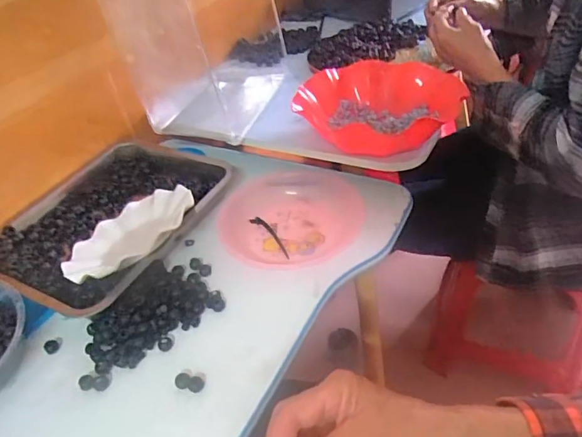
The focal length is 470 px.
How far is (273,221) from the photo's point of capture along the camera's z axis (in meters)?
0.658

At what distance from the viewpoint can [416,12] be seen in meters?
1.069

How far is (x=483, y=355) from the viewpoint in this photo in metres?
1.043

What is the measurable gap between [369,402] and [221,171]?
1.462 ft

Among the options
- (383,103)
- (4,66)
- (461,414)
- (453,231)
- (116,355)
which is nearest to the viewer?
(461,414)

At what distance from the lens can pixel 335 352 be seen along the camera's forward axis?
2.938 ft

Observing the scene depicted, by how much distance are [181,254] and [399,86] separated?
42.1cm

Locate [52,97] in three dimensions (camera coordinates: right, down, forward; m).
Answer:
(-0.334, -0.170, 0.652)

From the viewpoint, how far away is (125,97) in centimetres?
77.8

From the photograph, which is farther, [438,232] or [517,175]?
[438,232]

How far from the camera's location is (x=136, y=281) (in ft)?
1.848

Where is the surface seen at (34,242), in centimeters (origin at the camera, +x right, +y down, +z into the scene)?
(-35.2, 3.2, 63.9)

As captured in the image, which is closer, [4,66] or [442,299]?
[4,66]

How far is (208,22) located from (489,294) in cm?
82.6

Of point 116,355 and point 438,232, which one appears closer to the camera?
point 116,355

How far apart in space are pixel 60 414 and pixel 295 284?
27.7cm

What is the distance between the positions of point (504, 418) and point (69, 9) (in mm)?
683

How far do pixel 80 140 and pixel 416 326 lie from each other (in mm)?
899

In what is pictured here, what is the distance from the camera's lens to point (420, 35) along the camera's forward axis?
0.948 m

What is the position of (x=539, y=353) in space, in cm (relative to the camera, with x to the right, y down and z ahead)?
(53.1, 28.8, 99.7)

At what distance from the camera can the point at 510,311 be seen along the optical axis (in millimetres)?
1022

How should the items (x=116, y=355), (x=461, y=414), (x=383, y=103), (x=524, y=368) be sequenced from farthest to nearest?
(x=524, y=368) → (x=383, y=103) → (x=116, y=355) → (x=461, y=414)

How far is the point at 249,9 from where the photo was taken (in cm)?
101.2
